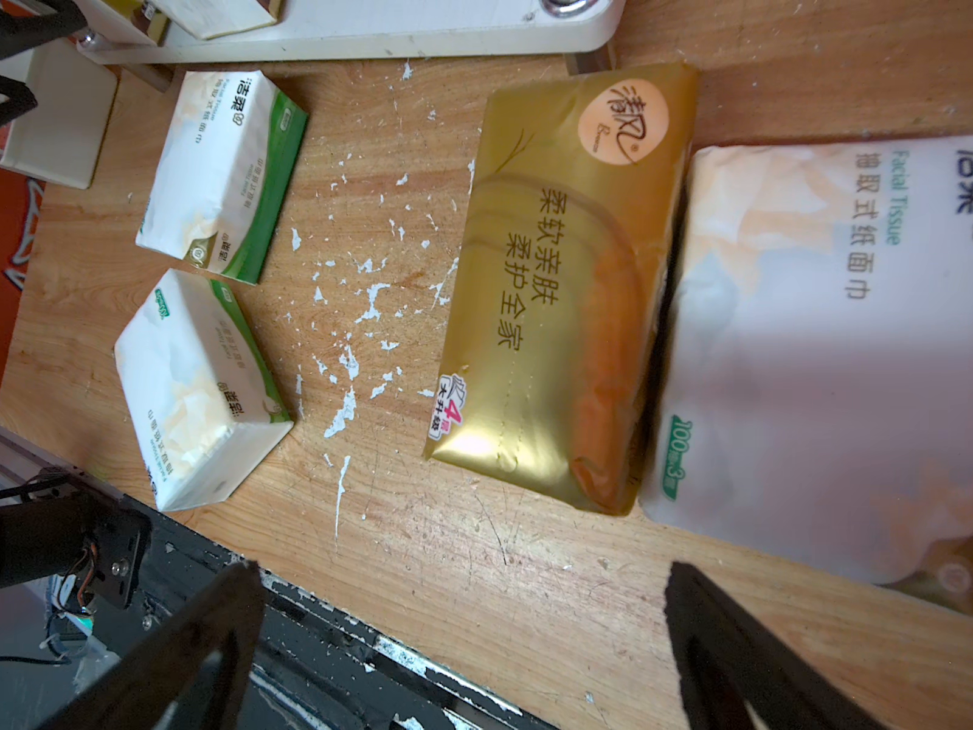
Operator check: the white pack near column 844, row 347 left or right of TCP?

right

fingertips to the white pack near column 844, row 347, forward component along the gripper's axis only?

2.1 inches

